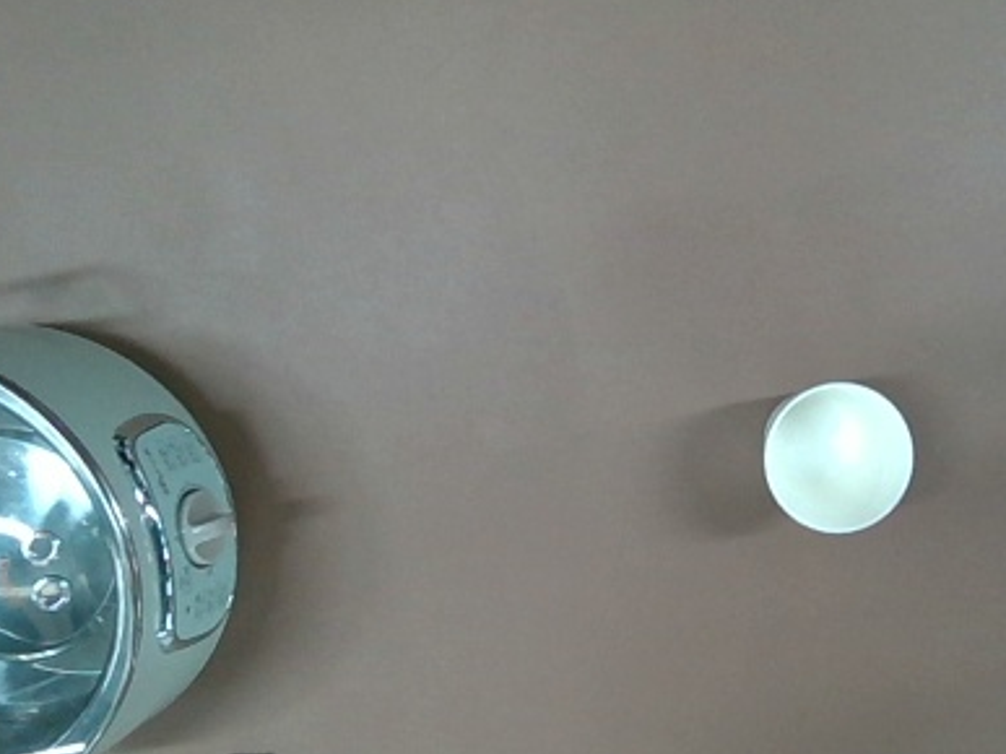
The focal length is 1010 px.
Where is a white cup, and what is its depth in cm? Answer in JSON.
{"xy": [835, 440], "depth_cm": 52.9}
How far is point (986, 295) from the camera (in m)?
0.589
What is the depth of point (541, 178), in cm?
58.2
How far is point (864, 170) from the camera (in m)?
0.581
